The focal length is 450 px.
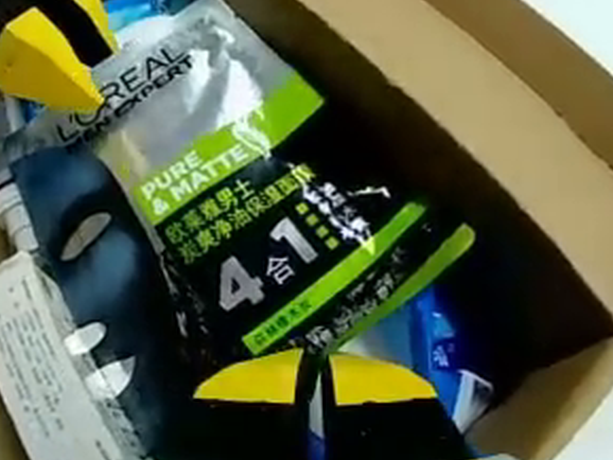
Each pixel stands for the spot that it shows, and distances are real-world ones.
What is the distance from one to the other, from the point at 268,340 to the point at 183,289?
0.105 ft

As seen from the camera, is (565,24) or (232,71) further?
(565,24)

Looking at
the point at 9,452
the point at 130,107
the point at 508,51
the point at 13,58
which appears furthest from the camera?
the point at 508,51

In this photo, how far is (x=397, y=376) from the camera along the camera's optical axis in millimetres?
98

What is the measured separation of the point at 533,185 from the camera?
0.122 meters

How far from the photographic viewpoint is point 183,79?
164 mm

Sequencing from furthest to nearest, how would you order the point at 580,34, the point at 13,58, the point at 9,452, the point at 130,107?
the point at 580,34 > the point at 130,107 > the point at 13,58 > the point at 9,452

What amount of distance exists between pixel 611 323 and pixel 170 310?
130 mm

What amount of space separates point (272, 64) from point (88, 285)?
0.106 m

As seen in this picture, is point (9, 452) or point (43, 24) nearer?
point (9, 452)

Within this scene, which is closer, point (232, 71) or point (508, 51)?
point (232, 71)

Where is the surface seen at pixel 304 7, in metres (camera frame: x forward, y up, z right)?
(0.142, 0.077, -0.001)

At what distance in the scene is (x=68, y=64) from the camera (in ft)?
0.435

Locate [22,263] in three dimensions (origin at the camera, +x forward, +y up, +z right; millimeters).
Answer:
(121, -14, -89)

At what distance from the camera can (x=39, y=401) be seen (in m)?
0.101

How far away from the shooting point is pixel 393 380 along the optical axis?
0.097 metres

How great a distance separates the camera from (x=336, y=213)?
0.466 ft

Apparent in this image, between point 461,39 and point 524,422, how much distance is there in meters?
0.215

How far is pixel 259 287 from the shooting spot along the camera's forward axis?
137mm

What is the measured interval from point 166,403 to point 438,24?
0.238 m

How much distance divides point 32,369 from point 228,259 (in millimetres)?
70

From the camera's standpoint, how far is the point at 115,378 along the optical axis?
0.130 metres

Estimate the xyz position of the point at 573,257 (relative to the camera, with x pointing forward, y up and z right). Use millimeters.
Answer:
(102, -10, 69)
